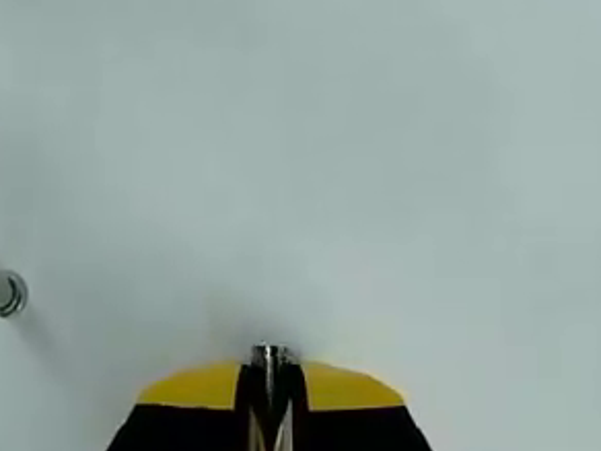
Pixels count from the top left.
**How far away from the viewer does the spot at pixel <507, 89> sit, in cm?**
roughly 17.1 cm

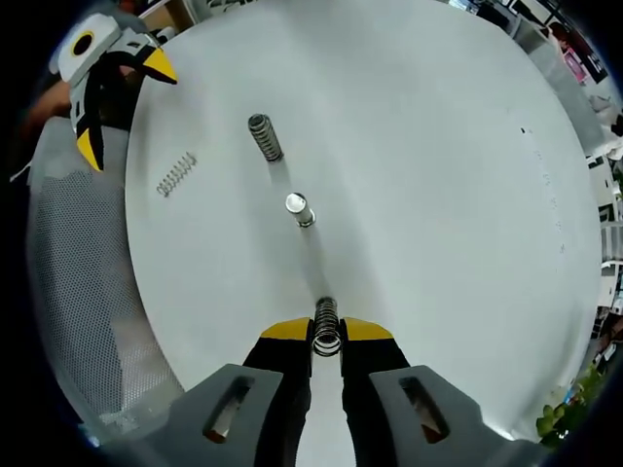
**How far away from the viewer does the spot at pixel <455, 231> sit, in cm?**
roughly 15.6 cm

